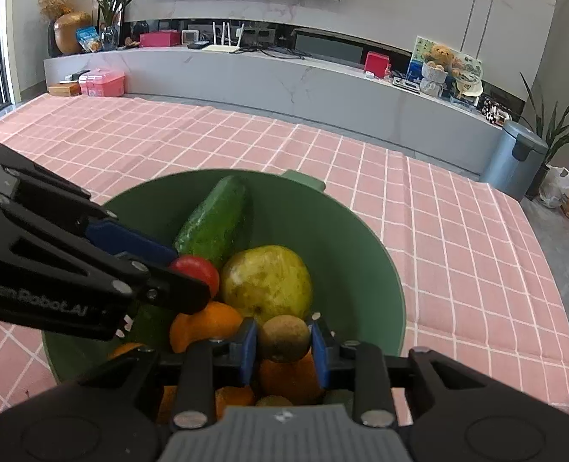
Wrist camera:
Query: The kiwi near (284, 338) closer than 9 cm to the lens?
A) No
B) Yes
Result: A
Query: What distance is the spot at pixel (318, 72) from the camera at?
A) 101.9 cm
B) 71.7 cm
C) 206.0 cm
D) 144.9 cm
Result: D
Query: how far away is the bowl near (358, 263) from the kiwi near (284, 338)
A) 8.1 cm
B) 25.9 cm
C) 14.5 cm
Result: A
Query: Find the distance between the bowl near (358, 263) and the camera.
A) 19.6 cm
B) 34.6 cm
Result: A
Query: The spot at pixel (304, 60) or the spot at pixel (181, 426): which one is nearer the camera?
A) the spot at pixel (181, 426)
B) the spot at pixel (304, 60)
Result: A
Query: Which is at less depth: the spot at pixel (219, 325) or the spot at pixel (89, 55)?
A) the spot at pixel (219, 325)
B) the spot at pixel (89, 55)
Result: A
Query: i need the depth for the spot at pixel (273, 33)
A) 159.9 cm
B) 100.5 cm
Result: A
